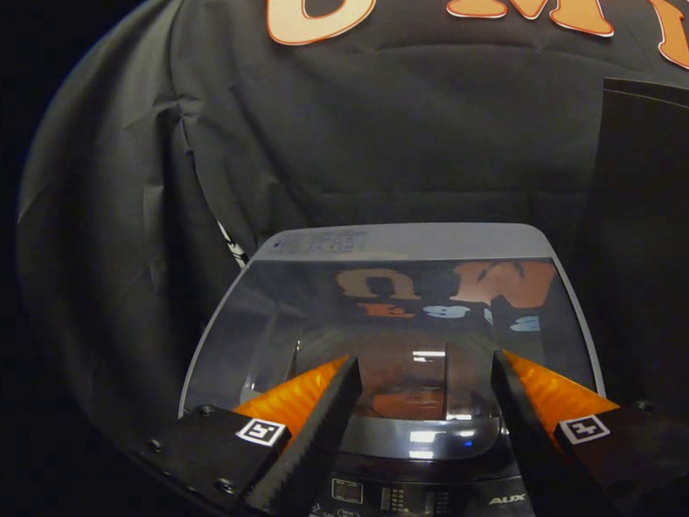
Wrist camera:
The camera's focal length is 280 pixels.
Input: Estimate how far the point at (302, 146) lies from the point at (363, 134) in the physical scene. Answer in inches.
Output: Approx. 6.7 inches
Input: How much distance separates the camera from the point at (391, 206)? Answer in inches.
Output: Approx. 26.2 inches
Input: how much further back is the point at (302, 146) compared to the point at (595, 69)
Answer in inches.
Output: Approx. 16.0 inches
